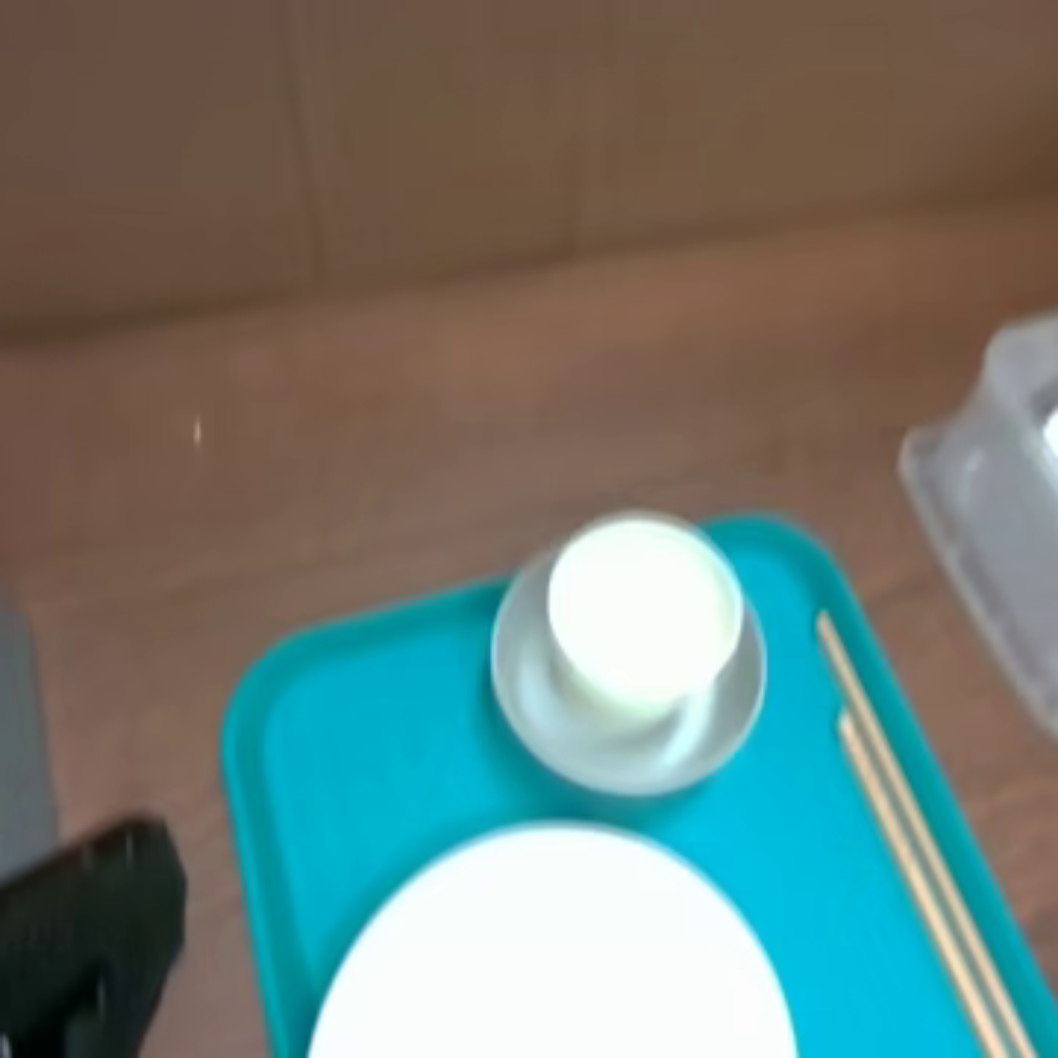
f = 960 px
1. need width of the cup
0.080m
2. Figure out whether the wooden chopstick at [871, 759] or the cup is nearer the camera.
the cup
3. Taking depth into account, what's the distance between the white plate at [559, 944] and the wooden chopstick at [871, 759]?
0.169m
